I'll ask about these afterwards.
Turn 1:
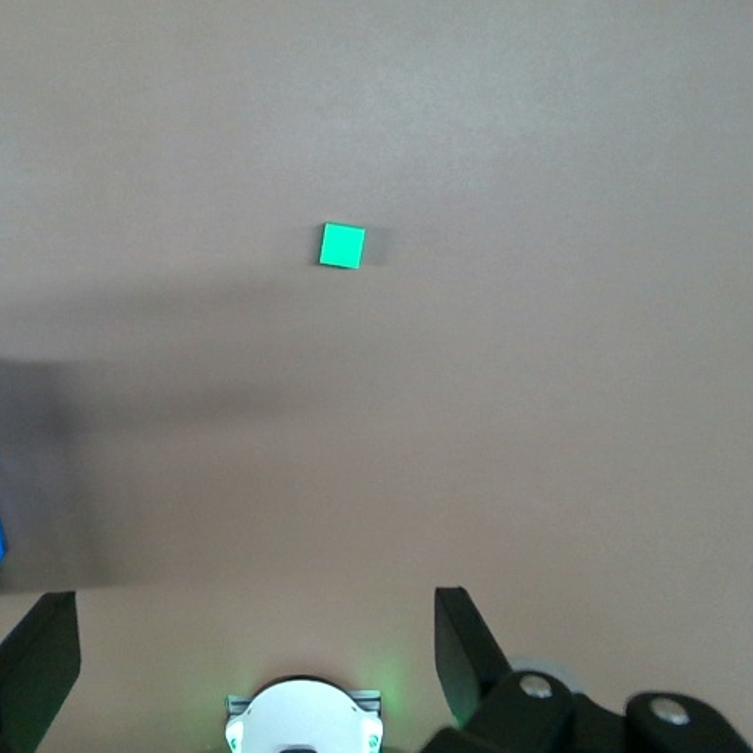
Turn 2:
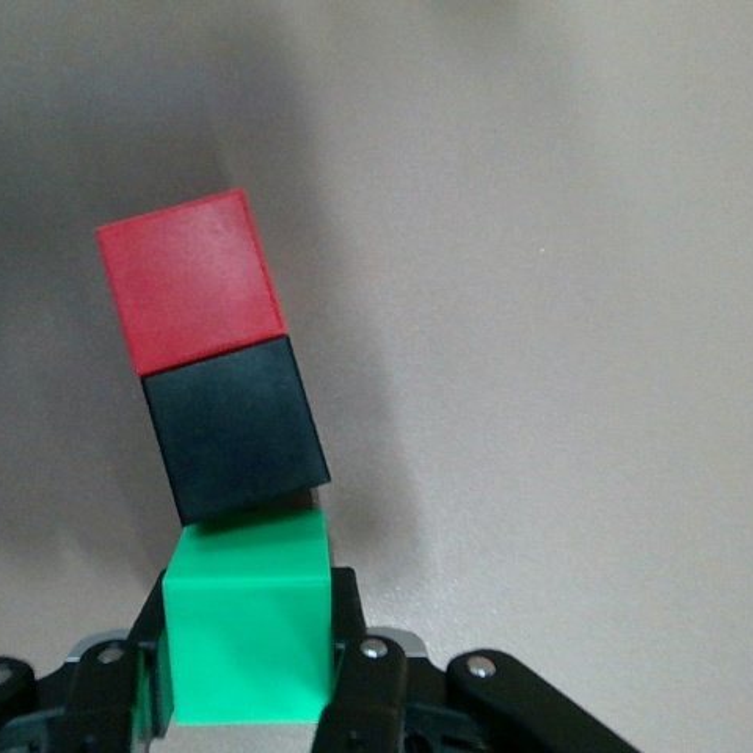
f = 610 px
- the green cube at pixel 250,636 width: 3 cm.
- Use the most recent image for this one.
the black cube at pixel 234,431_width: 3 cm.
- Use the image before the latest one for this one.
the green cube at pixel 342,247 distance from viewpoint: 54 cm.
